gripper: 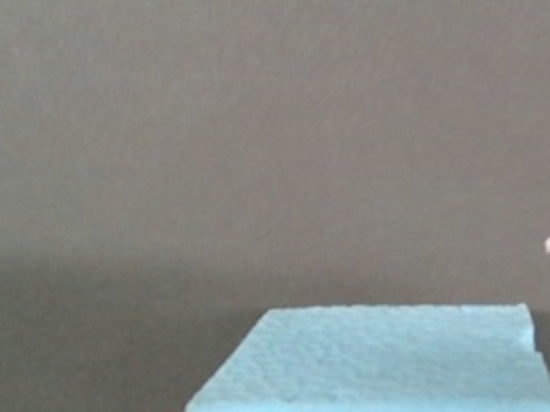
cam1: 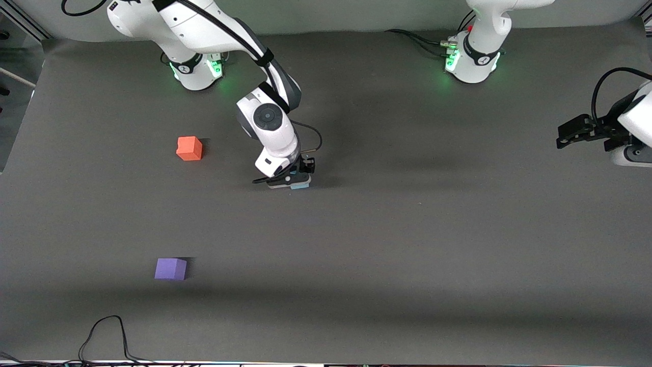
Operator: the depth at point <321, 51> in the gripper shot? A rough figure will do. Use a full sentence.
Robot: Measured from the camera, point <321, 51> in the gripper shot is 18 cm away.
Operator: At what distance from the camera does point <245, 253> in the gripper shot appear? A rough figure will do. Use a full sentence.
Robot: The picture puts point <245, 253> in the gripper shot at a depth of 19 cm.
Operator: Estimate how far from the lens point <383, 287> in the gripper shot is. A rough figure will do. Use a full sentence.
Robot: Point <383, 287> in the gripper shot sits 19 cm from the camera.
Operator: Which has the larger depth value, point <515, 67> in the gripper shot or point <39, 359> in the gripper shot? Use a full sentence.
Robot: Between point <515, 67> in the gripper shot and point <39, 359> in the gripper shot, the more distant from the lens is point <39, 359> in the gripper shot.
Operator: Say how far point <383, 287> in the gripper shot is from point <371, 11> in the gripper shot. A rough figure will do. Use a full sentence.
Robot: A straight line from point <383, 287> in the gripper shot to point <371, 11> in the gripper shot would be 7 cm long.
